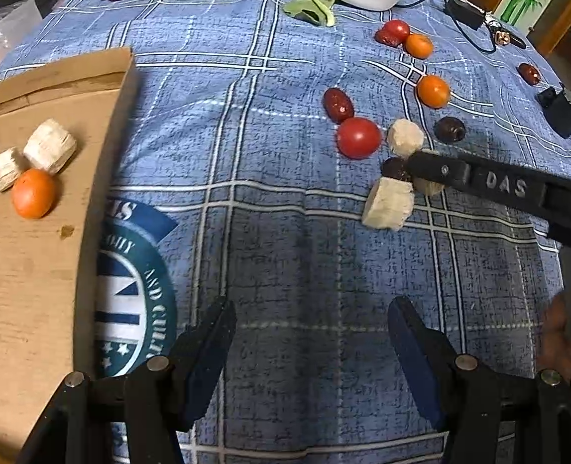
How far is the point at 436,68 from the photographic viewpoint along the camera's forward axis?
0.27 metres

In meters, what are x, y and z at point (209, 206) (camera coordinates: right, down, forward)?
(-0.047, -0.015, 0.182)

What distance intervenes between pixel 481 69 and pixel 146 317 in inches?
15.69

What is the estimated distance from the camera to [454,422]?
0.05 metres

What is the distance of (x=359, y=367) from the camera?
15.5cm

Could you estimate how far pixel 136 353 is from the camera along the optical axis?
143 mm

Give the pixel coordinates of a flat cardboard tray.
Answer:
(4, 284)

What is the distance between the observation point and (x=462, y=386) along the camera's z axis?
0.197 feet

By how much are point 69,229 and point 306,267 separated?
6.05 inches

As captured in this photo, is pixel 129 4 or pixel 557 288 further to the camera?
pixel 129 4

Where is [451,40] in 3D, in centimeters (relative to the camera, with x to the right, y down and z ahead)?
(22.3, -26.4, 31.5)

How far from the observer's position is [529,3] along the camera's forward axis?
56.7cm

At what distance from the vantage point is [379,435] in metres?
0.14

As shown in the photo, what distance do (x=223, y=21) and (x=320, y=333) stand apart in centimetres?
30.0

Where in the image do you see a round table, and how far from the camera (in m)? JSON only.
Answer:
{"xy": [294, 235], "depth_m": 0.182}

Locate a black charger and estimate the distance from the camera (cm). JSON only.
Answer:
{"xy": [462, 11], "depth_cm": 35.7}

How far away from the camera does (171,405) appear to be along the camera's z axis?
2.47 inches

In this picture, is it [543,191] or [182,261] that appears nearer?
[543,191]

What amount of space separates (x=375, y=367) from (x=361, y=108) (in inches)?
7.67

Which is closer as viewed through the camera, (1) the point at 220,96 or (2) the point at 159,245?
(2) the point at 159,245
